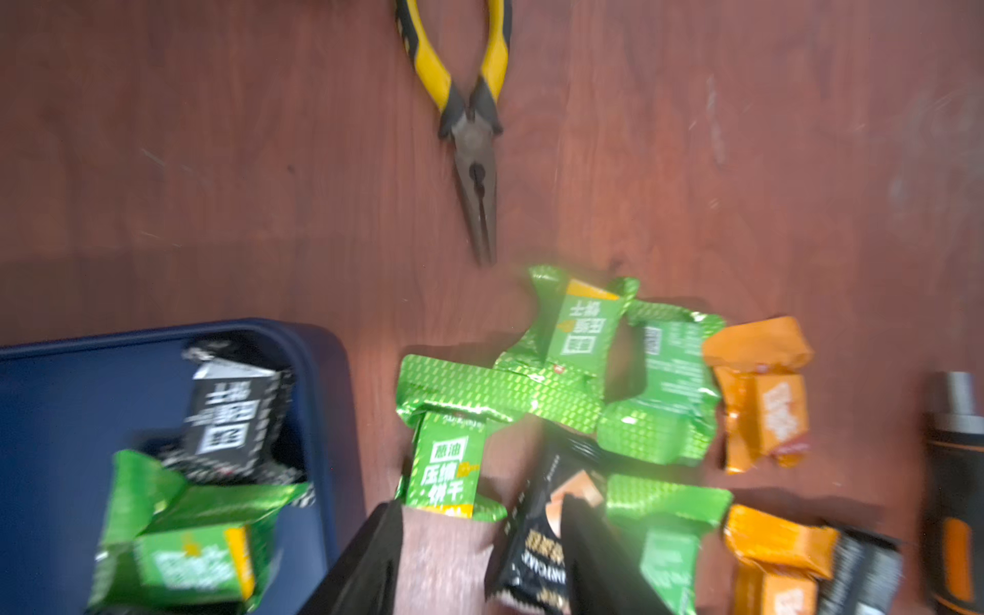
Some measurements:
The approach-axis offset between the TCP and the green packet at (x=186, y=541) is 2.3cm.
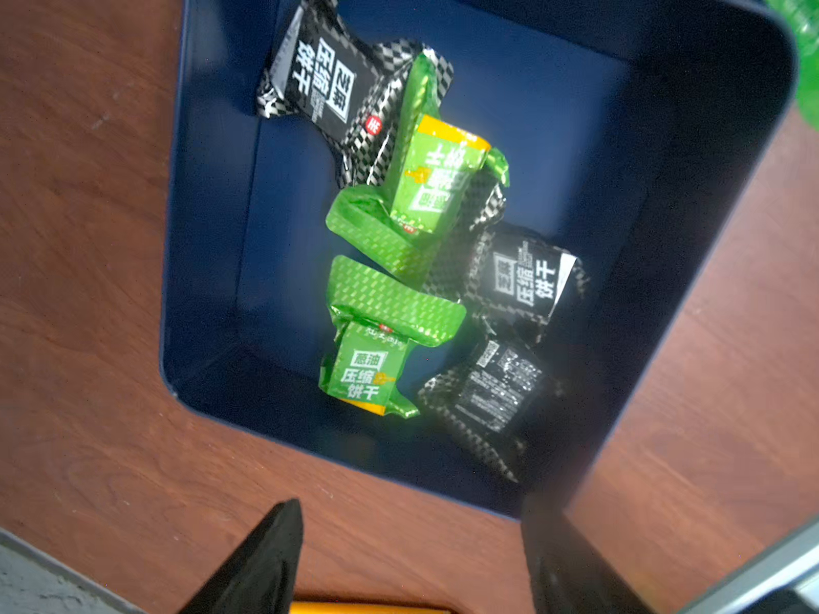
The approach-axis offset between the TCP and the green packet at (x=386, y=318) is 9.0cm.
